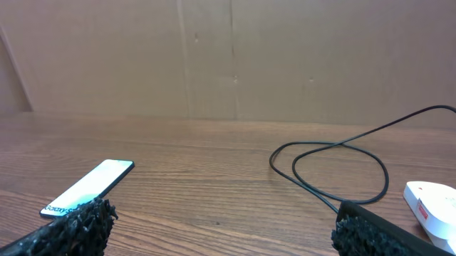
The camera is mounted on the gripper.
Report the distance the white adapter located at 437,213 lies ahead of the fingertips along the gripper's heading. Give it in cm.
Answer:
12.0cm
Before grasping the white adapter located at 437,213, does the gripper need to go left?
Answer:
nope
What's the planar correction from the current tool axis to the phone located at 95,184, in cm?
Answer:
23.9cm to the left; 19.8cm down
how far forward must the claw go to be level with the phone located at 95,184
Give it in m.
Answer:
0.263m
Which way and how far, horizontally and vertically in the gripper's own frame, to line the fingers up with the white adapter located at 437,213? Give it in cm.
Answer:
23.2cm to the right; 12.0cm down
